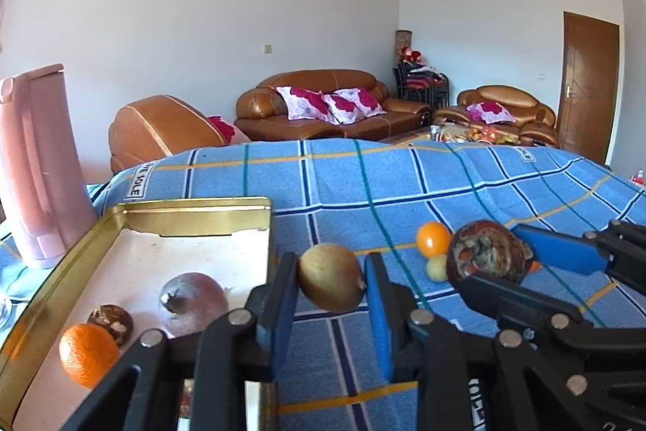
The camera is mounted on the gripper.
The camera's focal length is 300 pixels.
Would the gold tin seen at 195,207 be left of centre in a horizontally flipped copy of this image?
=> no
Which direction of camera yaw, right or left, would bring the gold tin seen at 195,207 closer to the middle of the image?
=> left
